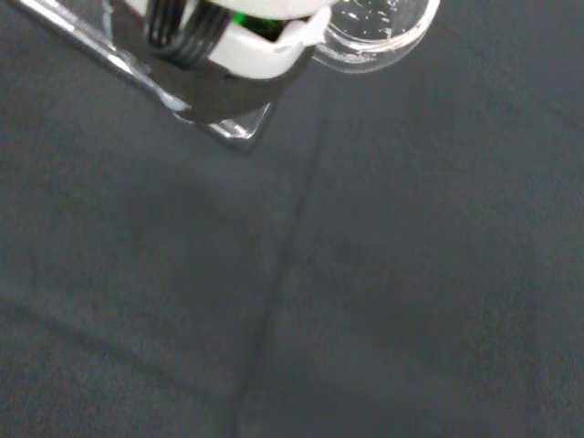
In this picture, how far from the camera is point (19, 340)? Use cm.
25 cm

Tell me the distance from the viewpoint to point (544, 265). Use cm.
48 cm

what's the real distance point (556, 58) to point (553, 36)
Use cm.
4 cm

